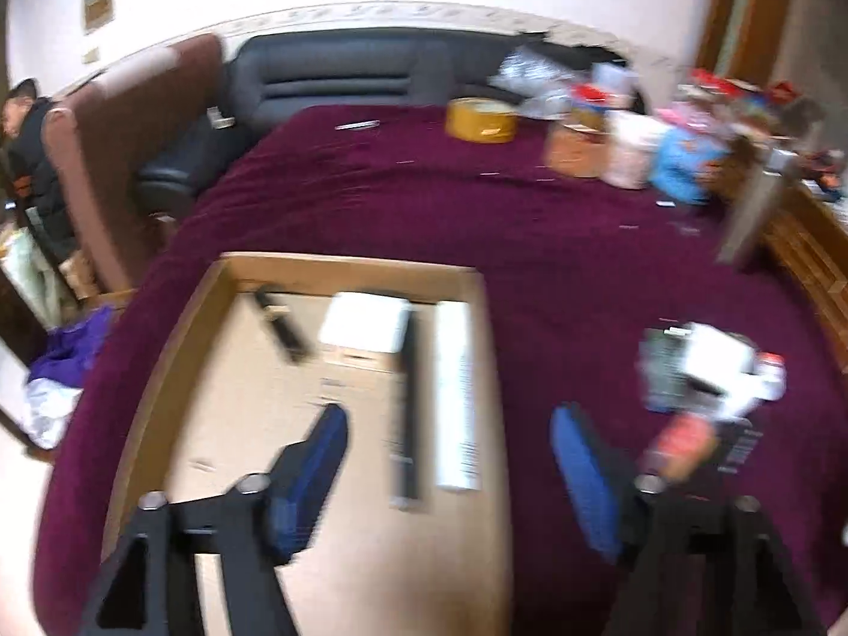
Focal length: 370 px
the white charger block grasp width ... 2.2 inches
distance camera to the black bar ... 8.5 inches
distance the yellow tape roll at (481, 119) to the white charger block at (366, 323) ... 16.7 inches
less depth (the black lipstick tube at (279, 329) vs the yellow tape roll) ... The black lipstick tube
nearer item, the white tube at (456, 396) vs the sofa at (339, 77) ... The white tube
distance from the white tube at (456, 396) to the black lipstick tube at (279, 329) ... 5.1 inches
